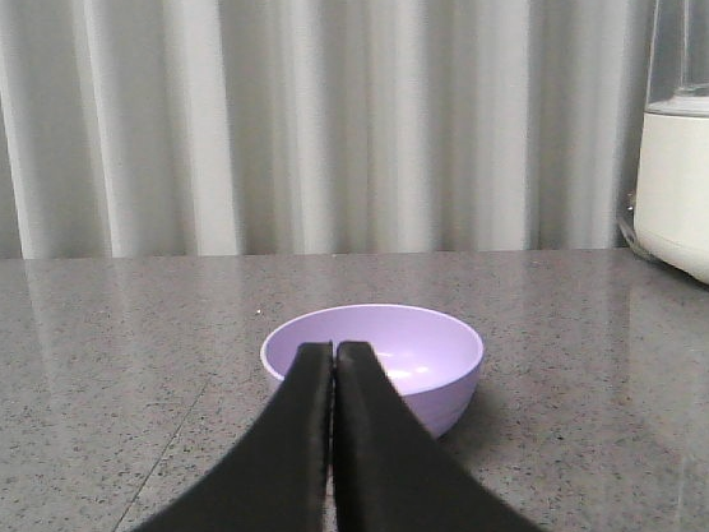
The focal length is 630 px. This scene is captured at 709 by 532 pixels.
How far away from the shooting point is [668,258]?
647mm

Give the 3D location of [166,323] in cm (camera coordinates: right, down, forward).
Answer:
(-17.6, 5.4, 59.5)

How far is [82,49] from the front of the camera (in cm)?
78.3

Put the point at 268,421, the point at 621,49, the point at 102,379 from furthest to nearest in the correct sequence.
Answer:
the point at 621,49 → the point at 102,379 → the point at 268,421

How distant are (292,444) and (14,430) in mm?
411

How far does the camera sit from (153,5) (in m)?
0.772

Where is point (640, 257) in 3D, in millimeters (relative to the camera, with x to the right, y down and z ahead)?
(326, -11, 738)

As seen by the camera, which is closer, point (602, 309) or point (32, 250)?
point (602, 309)

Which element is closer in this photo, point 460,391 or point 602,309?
point 460,391

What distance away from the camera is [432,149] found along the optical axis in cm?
77.1

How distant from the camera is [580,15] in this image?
742 mm

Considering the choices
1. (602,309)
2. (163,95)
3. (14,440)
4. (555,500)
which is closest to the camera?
(555,500)

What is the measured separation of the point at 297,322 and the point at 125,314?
267mm

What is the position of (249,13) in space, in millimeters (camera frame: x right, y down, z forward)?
(-128, -307, 753)

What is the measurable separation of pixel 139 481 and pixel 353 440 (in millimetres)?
318

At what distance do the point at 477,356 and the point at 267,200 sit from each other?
0.513m

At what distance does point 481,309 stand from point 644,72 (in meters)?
0.366

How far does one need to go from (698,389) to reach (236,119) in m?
0.570

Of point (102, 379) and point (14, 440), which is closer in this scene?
point (14, 440)

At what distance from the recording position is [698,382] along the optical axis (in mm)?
454

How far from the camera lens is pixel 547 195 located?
2.654ft

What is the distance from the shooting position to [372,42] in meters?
0.755

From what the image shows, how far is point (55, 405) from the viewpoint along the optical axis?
45.4 cm
